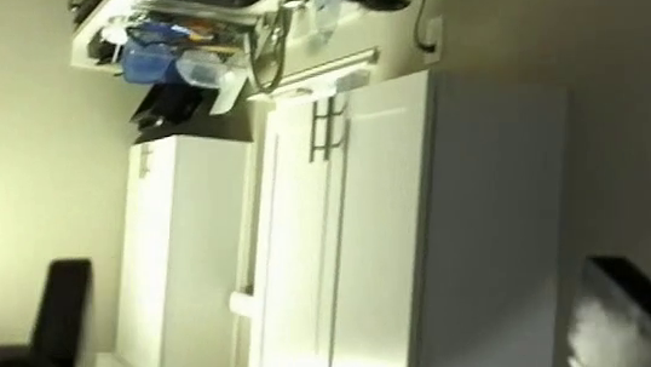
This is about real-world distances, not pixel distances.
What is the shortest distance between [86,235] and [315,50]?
1.612 m

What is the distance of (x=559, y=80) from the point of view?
7.268ft

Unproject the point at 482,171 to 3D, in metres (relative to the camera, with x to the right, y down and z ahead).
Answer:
(0.337, -0.025, 2.061)

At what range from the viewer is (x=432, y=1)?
2773mm

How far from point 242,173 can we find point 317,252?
5.428ft

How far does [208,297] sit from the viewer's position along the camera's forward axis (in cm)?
393.8

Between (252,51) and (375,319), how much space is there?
201.3 centimetres

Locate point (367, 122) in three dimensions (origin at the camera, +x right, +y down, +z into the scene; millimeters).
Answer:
(97, -151, 2289)

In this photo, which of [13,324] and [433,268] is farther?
[13,324]

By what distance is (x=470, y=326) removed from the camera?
6.613 feet

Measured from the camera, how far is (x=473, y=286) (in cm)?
202.7

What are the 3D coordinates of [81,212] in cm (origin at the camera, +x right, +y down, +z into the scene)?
(-121.1, 14.4, 428.4)

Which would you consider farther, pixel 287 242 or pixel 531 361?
pixel 287 242

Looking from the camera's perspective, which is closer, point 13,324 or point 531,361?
point 531,361

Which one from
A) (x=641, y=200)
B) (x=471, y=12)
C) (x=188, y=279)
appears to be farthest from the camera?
(x=188, y=279)

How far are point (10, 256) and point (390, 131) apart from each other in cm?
255.8

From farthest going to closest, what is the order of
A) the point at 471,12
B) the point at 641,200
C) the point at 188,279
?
the point at 188,279
the point at 471,12
the point at 641,200

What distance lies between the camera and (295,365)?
99.36 inches

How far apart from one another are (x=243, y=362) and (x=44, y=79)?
5.588 feet

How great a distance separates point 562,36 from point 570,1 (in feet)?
0.268

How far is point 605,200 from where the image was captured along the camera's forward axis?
2.027 meters

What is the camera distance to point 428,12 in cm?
278.0

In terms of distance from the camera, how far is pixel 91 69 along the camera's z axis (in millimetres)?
4399
